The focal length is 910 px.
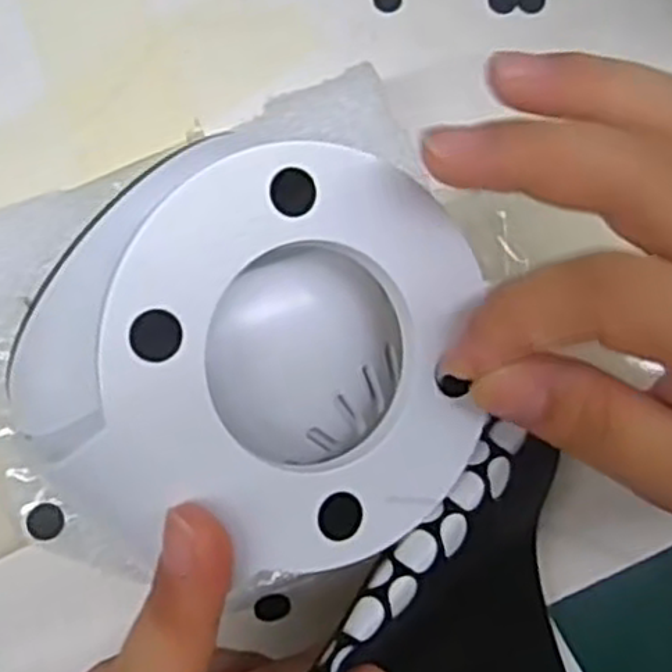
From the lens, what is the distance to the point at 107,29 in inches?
12.59

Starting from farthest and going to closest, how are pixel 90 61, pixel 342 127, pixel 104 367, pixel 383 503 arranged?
1. pixel 90 61
2. pixel 342 127
3. pixel 383 503
4. pixel 104 367

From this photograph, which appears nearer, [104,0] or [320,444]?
[320,444]

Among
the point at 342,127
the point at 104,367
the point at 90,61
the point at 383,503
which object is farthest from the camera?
the point at 90,61

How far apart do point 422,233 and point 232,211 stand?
4.3cm

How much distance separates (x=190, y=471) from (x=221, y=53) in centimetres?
19.3

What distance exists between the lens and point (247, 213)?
0.18 m

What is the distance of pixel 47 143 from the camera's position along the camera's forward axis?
0.31 metres

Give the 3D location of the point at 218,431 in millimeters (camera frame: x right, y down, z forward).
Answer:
(-23, 18, 176)

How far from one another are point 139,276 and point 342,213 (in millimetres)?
45

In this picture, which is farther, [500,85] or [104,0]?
[104,0]

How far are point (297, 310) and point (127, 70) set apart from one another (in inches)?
6.34

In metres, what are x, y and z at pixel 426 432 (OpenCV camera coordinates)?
(0.020, 0.021, 0.196)

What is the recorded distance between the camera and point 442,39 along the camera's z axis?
0.33 metres

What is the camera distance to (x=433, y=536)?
0.20m

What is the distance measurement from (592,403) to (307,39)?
0.19m

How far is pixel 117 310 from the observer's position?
0.547 ft

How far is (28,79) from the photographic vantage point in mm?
318

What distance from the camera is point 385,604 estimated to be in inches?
7.35

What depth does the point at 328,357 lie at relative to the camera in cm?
20.4

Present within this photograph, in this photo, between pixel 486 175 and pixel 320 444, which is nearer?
pixel 486 175

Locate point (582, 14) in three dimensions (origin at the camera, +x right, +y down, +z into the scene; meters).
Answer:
(0.089, -0.117, 0.326)

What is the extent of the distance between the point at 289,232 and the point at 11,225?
12.3 cm
